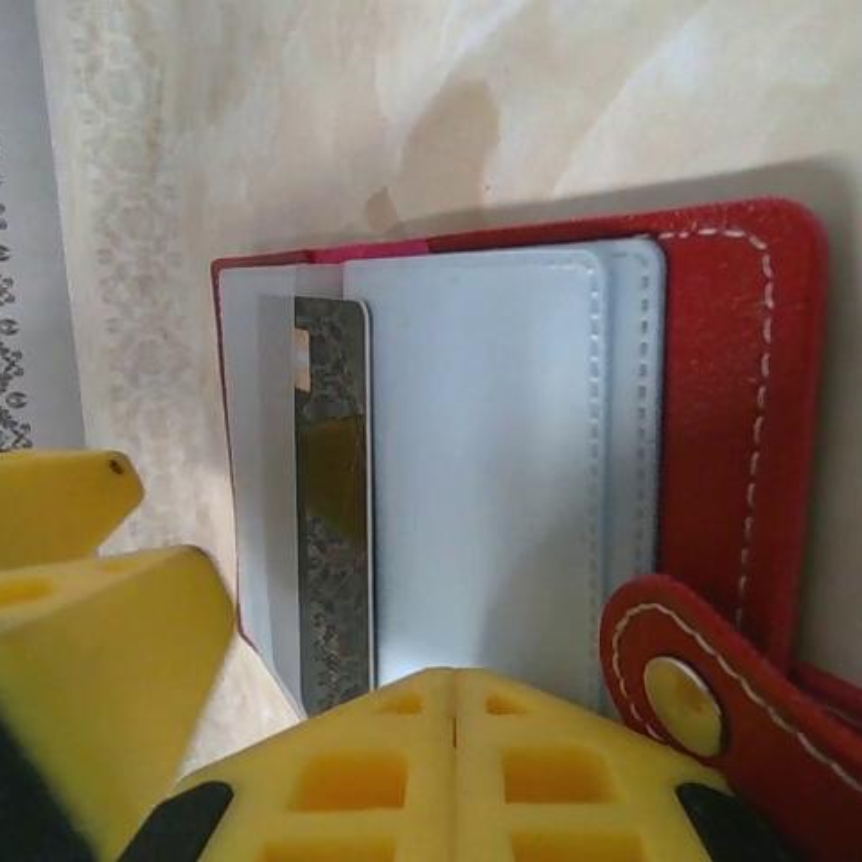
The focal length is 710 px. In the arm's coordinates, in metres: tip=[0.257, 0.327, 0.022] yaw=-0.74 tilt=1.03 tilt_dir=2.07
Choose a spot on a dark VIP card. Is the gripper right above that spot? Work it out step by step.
Dark VIP card: at (333, 331)
Going straight down, the gripper lands at: (535, 678)
Gap right in the picture ≈ -0.044 m
Gap up in the picture ≈ 0.048 m
Picture right, in the arm's axes = (cos(yaw), sin(yaw)) = (cos(-0.74), sin(-0.74)) = (0.738, -0.674)
Picture up, in the arm's axes = (-sin(yaw), cos(yaw)) = (0.674, 0.738)
Move = gap right × picture right + gap up × picture up = -0.044 × (0.738, -0.674) + 0.048 × (0.674, 0.738) = (0.000, 0.065) m
Target = tip + move = (0.257, 0.327) + (0.000, 0.065) = (0.257, 0.392) m
Length of the move = √(0.000² + 0.065²) = 0.065 m
Lined up (within 0.02 m)? 0.065 ≥ 0.02, so no
